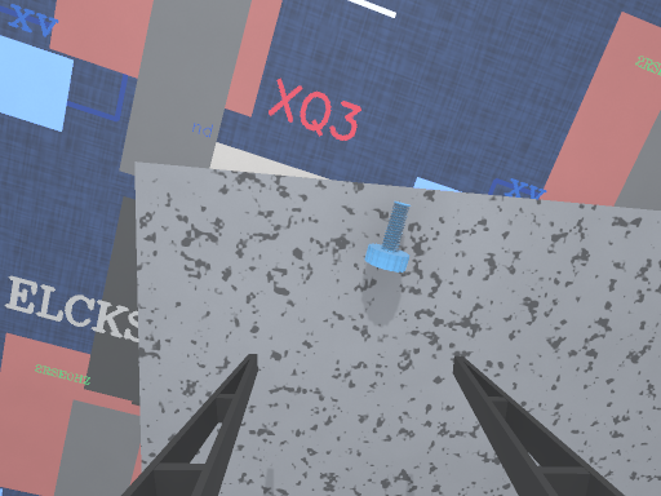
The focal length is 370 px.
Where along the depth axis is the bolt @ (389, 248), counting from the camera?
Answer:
165 mm
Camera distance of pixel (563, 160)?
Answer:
173 mm
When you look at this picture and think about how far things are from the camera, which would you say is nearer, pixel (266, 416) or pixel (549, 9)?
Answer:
Pixel (549, 9)
